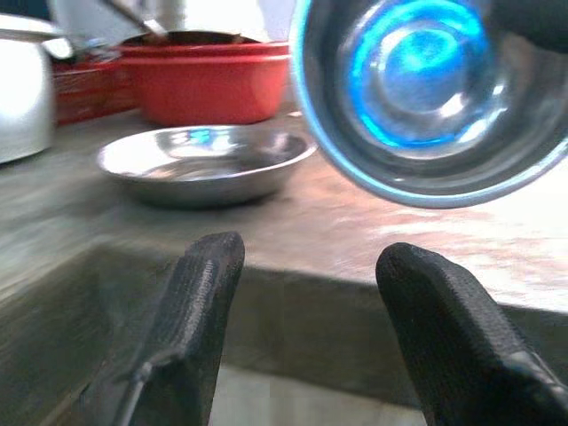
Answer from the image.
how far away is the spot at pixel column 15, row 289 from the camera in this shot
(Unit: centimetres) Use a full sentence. The estimated depth of the spot at pixel column 15, row 289 from the camera is 16.8 cm.
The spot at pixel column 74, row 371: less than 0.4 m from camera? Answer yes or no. Yes
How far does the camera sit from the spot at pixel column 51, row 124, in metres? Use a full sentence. From the lens, the spot at pixel column 51, row 124 is about 0.403 m away.
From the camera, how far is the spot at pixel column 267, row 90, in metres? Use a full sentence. Relative to the camera, the spot at pixel column 267, row 90 sits at a depth of 0.520 m.
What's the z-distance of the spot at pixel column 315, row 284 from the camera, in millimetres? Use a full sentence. The spot at pixel column 315, row 284 lies at roughly 178 mm from the camera.
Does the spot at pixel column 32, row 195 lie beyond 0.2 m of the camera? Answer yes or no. Yes
